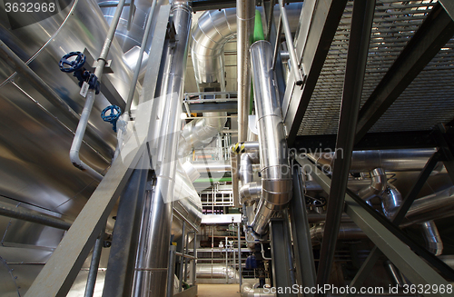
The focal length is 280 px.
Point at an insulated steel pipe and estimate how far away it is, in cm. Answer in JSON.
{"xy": [269, 139], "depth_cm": 461.9}
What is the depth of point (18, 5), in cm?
291.2
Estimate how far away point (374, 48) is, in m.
3.17
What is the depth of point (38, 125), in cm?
308.2
